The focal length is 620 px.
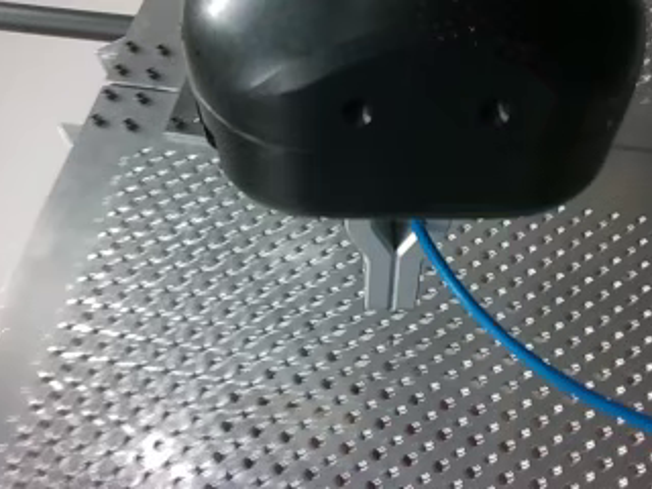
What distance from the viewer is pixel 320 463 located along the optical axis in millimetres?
391

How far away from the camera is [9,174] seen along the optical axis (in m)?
0.547

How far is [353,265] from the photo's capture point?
0.461 metres

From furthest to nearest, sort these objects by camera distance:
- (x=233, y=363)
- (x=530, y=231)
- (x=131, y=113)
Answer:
(x=131, y=113) → (x=530, y=231) → (x=233, y=363)

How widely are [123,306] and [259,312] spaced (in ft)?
0.329

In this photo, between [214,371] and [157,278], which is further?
[157,278]

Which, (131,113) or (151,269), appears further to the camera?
(131,113)

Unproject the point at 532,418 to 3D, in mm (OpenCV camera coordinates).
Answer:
(135, 114, 397)

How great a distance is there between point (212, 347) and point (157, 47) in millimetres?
304

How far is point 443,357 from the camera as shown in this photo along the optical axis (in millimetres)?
421

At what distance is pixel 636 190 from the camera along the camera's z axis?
48.0 centimetres

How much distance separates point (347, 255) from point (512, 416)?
0.163m

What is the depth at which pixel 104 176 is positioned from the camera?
0.517m

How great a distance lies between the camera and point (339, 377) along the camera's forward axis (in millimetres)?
418

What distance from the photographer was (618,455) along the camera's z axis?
382mm

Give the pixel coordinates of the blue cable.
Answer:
(518, 353)

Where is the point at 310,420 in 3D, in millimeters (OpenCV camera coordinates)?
(-10, 116, 405)

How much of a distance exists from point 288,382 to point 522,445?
15.8 centimetres
